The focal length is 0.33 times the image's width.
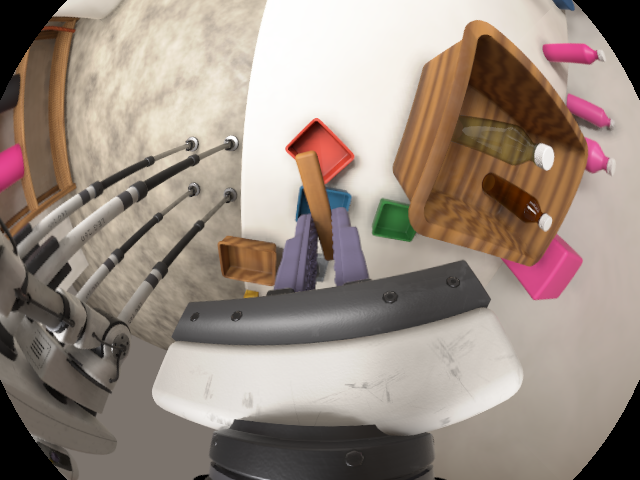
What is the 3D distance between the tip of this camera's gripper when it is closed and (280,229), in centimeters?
38.3

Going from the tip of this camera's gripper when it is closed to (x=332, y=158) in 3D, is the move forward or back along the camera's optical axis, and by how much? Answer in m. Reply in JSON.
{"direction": "forward", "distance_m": 0.267}

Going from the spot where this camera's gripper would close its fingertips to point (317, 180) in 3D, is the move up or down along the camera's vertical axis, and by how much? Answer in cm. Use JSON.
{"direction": "up", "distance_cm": 2.5}

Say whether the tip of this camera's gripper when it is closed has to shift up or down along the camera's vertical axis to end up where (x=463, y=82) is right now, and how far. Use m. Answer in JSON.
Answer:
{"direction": "up", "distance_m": 0.182}

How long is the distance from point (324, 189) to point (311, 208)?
0.052 ft

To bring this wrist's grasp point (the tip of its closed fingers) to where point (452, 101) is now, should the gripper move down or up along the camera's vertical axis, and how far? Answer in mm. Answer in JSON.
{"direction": "up", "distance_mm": 156}

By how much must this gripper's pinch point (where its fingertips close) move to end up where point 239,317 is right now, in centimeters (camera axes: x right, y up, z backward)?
(-3.0, -3.8, 8.8)

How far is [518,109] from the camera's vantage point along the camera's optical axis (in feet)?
0.824

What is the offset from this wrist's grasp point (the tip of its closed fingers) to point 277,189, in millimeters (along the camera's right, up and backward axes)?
(-100, 102, -310)

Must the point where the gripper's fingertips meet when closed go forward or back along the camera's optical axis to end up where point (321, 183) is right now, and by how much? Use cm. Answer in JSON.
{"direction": "back", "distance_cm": 2.2}

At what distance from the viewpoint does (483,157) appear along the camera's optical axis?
0.383 meters

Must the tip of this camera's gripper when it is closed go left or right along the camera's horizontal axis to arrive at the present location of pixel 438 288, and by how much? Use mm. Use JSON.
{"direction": "right", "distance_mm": 32}

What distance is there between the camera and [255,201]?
0.479 meters

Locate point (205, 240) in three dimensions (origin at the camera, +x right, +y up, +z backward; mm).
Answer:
(-890, -4, -1470)

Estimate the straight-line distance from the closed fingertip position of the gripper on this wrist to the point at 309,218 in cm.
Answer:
1.5

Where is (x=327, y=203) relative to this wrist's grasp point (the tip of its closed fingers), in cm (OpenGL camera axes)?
(0.2, 1.2, 1.4)

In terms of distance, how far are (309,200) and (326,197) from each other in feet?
0.037

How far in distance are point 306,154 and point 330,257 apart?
0.079 metres

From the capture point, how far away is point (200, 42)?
0.693 meters

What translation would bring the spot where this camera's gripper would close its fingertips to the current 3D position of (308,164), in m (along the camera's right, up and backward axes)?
(-0.010, 0.034, 0.029)
